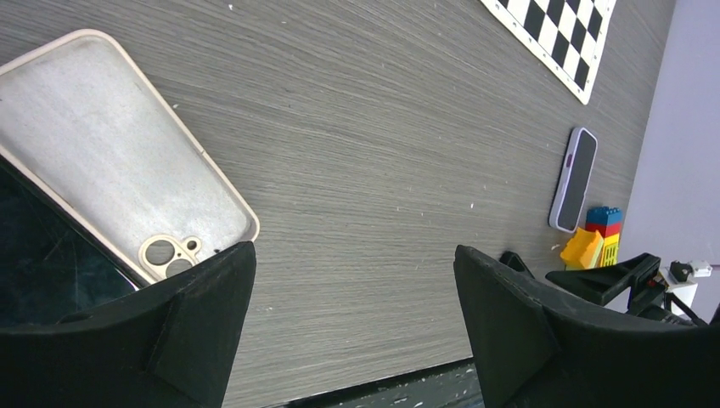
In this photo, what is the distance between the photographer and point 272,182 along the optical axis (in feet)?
0.878

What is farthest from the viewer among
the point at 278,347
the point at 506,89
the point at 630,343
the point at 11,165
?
the point at 506,89

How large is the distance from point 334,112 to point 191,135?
110 millimetres

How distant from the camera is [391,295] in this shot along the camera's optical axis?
0.362m

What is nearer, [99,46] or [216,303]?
[216,303]

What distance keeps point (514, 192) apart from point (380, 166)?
227 millimetres

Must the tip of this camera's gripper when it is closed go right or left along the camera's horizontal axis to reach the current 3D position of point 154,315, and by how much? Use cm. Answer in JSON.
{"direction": "left", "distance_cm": 4.0}

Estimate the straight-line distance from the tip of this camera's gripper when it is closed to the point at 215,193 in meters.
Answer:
0.131

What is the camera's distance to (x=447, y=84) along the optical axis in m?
0.361

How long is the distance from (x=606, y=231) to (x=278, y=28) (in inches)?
23.52

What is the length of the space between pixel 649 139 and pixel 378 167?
706mm

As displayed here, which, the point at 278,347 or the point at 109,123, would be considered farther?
the point at 278,347

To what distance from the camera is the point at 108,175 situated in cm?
20.4

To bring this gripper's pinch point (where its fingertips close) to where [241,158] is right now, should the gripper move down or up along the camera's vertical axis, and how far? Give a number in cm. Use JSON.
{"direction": "up", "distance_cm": 5.0}

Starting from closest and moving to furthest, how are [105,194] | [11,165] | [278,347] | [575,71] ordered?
[11,165]
[105,194]
[278,347]
[575,71]

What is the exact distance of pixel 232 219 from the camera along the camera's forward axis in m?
0.249

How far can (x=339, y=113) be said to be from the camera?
0.958ft

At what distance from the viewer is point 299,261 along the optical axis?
0.292 meters

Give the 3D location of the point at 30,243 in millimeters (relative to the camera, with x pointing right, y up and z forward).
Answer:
(-169, -20, 186)

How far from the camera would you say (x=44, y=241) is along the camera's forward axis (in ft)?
0.622

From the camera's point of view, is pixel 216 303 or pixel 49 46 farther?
pixel 49 46

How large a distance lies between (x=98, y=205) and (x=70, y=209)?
1.3 centimetres

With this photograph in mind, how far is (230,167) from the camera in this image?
24.8 centimetres

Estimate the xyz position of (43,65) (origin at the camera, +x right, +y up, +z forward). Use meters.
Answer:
(-0.158, 0.069, 0.181)

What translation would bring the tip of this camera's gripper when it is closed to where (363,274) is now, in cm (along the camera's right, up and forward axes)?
(0.7, -4.5, 18.6)

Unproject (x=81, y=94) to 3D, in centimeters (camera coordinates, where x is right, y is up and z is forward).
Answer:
(-14.6, 5.8, 19.1)

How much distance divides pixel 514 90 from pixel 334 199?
0.896ft
